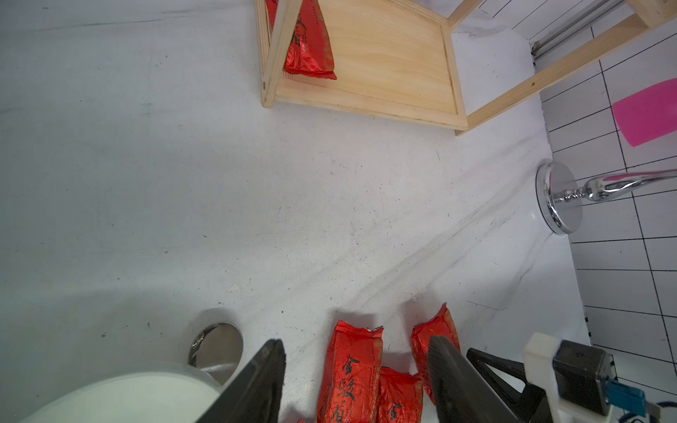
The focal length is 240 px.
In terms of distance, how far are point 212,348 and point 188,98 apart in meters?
0.195

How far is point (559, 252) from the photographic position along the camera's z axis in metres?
0.496

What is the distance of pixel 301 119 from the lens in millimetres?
260

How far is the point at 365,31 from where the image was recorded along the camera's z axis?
0.301m

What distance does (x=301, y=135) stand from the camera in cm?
25.7

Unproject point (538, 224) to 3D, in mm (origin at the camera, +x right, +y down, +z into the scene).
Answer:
(377, 23, 476)

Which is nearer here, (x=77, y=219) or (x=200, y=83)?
(x=77, y=219)

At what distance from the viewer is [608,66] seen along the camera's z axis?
0.529 meters

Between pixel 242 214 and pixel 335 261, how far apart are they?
0.102 metres

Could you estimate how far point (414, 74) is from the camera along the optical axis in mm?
332

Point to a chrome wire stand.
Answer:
(558, 197)

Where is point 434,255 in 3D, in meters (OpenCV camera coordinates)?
(0.116, 0.054, 0.324)

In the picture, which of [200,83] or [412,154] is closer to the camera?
[200,83]

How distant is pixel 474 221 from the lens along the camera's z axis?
0.377 meters

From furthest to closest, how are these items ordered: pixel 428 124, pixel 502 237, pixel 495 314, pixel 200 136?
pixel 502 237
pixel 495 314
pixel 428 124
pixel 200 136

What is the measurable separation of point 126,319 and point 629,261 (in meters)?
0.815

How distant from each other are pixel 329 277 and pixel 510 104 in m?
0.314

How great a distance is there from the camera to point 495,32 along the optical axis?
20.44 inches

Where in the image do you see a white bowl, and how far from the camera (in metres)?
(128, 395), 0.129 metres
